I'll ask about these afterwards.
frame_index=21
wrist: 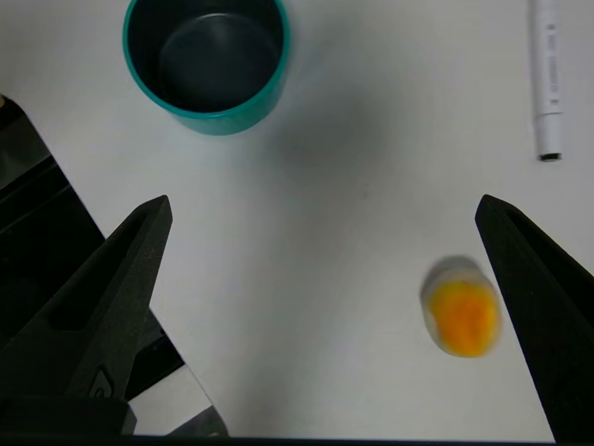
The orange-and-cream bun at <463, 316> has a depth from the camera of 0.29 metres.
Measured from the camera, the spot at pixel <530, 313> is 0.09 metres away.
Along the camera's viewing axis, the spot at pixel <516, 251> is 0.10 metres out.
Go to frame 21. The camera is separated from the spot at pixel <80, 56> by 0.34 metres.
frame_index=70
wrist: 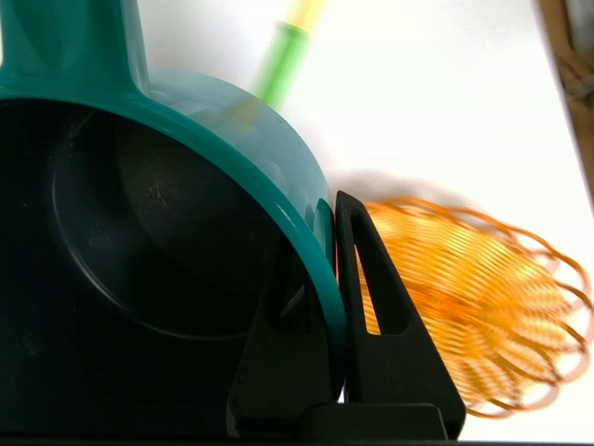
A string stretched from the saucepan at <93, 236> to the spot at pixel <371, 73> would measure 0.24 metres.
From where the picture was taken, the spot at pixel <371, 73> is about 0.29 metres away.
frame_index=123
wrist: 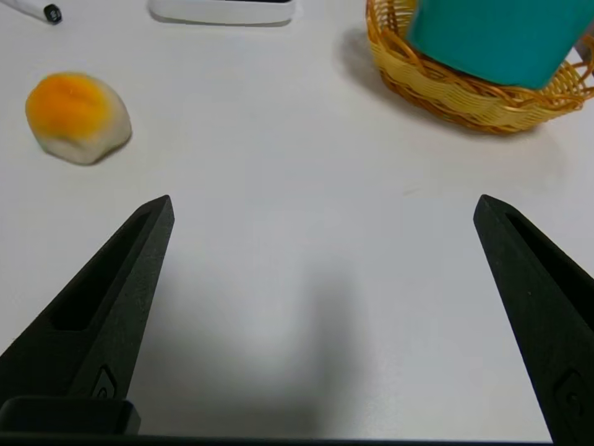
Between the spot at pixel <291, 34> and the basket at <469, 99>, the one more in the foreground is the basket at <469, 99>.
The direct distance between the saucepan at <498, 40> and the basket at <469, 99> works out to 0.04 metres.
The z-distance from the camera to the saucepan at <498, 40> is 0.26 metres.
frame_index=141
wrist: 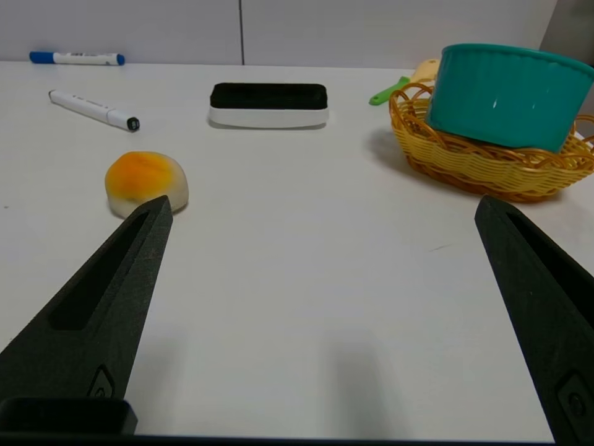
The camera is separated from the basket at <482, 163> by 0.33 metres.
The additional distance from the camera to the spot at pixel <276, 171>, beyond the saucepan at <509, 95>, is 0.08 metres.
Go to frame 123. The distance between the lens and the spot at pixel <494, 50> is 0.26 metres.
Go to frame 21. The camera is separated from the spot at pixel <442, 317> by 0.30 metres.
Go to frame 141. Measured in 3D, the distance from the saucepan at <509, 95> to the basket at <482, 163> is 0.06 metres.
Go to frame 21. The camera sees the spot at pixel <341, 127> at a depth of 0.34 metres.
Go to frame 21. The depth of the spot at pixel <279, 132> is 0.34 metres.
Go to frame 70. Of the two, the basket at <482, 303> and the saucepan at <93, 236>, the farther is the basket.
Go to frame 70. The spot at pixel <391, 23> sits 0.29 metres from the camera.
